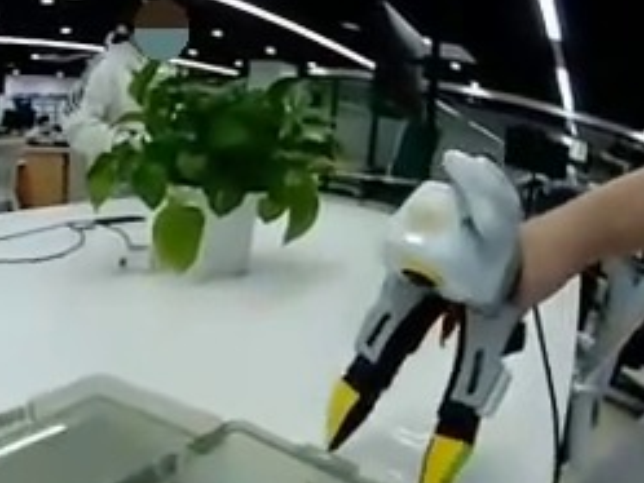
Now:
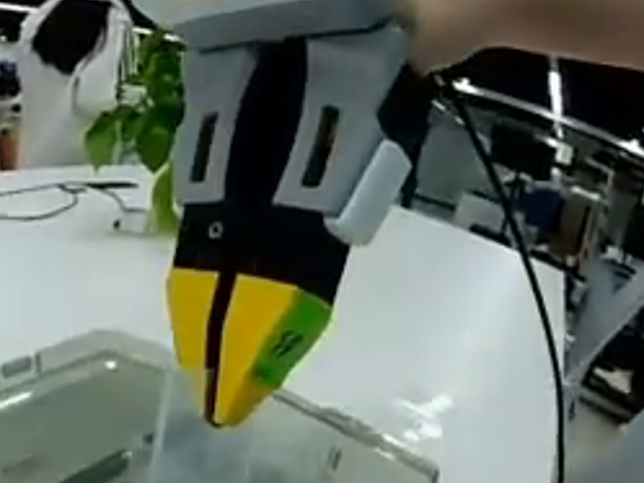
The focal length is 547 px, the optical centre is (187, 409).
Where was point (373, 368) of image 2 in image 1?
hidden
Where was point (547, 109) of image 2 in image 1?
[558, 107]
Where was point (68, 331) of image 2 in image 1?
[68, 376]
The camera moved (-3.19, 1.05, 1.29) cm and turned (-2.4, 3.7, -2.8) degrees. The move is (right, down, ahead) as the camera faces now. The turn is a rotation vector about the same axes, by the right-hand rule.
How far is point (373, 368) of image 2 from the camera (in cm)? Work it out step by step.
Same point in image 1: hidden, so can't triangulate
Estimated depth ≈ 46.3 cm
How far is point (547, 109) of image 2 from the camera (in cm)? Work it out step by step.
Same point in image 1: (558, 107)
Lens distortion: too large to triangulate
Estimated depth ≈ 386.2 cm
